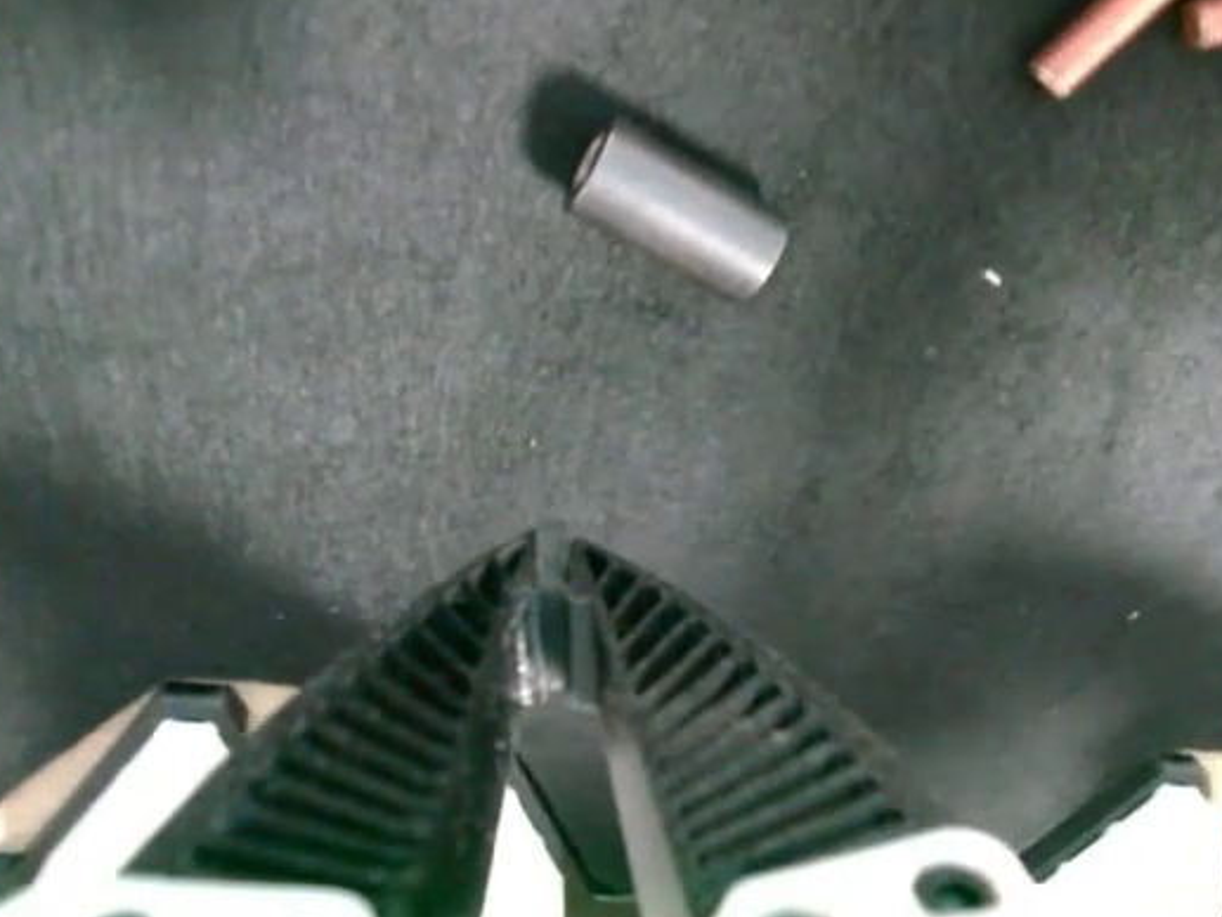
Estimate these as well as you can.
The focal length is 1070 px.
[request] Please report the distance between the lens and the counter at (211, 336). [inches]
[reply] around 7 inches
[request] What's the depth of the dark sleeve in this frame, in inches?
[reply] around 7 inches
